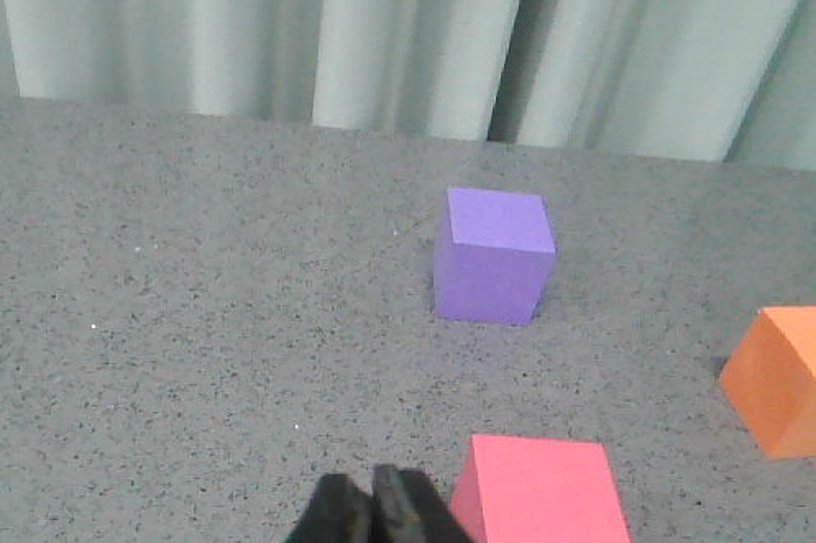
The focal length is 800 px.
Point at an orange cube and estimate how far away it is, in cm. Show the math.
Location: (806, 379)
Edge pixels: (806, 305), (806, 455)
Apparent span = 455 − 305 = 150 px
True span ≈ 8.2 cm
Depth = focal length × true span ÷ apparent span = 800 × 8.2 ÷ 150 = 43.7 cm
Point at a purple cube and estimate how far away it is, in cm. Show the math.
Location: (493, 251)
Edge pixels: (489, 320), (500, 192)
Apparent span = √((500 − 489)² + (320 − 192)²) = 128 px
True span ≈ 7.9 cm
Depth = focal length × true span ÷ apparent span = 800 × 7.9 ÷ 128 = 49.4 cm
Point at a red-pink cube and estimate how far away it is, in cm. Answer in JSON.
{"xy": [537, 502], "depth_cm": 33.2}
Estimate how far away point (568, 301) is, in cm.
52.7
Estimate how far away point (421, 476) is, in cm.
11.2
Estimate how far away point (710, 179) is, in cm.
66.1
